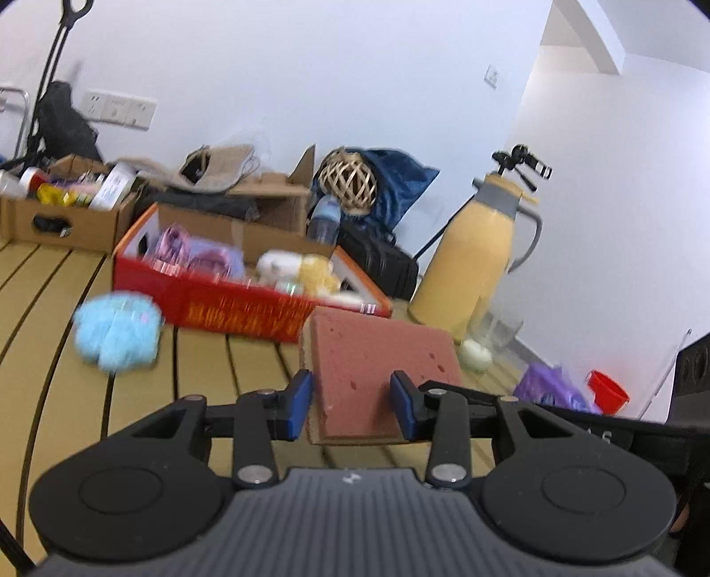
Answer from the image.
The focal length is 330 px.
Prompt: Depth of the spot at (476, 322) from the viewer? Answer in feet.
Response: 1.6 feet.

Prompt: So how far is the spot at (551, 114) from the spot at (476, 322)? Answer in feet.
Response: 8.2 feet.

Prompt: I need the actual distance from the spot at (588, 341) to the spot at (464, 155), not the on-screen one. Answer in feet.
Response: 4.6 feet.

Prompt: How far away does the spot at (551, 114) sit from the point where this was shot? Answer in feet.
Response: 6.5 feet.

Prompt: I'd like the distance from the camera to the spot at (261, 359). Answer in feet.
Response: 1.1 feet.

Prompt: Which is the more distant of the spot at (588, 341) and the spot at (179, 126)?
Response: The spot at (588, 341).

